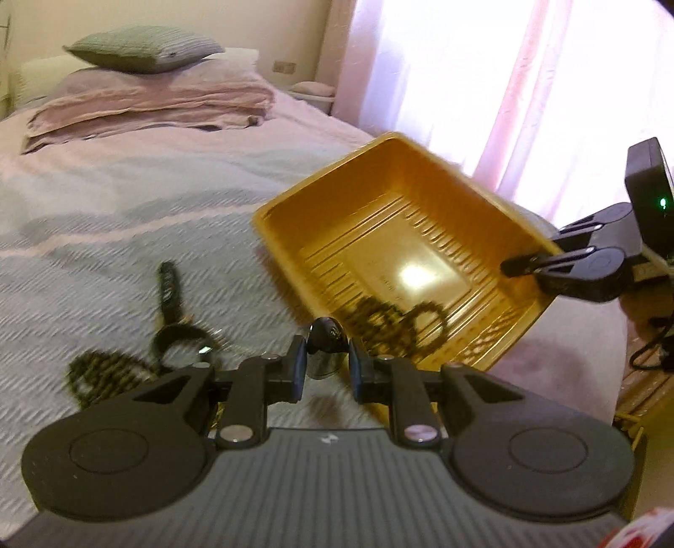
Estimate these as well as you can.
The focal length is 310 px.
**Tell me how far into the scene the grey pillow near x=143, y=55 sits, measured from the camera. I need it in centimeters. Reply in plain English.**
Measured from the camera, the grey pillow near x=143, y=55 is 56.5 centimeters away.

**Pick the farther one: point x=528, y=481 or the tray near x=295, y=219. Reply in plain English.**
Ranking point x=528, y=481 and the tray near x=295, y=219 by depth, the farther comes out as the tray near x=295, y=219.

**what is distance of point x=271, y=239 to the camera
I need it in centimeters. Reply in plain English.**
Point x=271, y=239 lies at roughly 31.2 centimeters from the camera.

**Estimate how far from the lens the black-strapped watch near x=173, y=295 is. I need it in centimeters. Reply in plain English.**
The black-strapped watch near x=173, y=295 sits 25.9 centimeters from the camera.

